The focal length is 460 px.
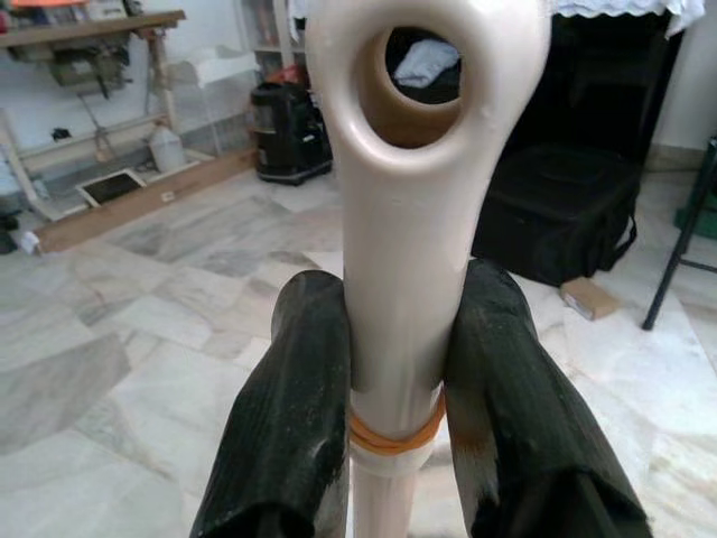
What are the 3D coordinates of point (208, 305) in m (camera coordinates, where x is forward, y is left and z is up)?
(1.336, 0.445, -0.107)

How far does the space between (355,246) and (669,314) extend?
4.453 feet

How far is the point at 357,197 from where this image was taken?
6.6 cm

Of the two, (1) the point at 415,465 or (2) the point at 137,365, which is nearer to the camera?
(1) the point at 415,465

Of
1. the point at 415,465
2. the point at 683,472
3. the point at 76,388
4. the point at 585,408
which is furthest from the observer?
the point at 76,388

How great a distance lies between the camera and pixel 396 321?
0.250 feet

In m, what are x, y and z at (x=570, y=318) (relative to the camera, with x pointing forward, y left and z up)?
(1.185, -0.544, -0.130)

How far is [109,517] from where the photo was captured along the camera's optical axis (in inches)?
33.36

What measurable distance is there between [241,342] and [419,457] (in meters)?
1.15

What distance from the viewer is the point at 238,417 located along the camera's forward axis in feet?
0.20

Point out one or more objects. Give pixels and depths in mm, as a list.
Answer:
- broom handle (408, 213): 63 mm

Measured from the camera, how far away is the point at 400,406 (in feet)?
0.30

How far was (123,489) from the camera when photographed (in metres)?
0.89

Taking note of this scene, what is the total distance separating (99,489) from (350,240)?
1.06 m

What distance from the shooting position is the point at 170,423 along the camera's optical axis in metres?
1.01

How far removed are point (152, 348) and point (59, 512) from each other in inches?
16.93

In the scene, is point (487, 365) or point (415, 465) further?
point (415, 465)

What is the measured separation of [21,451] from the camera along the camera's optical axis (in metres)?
0.98
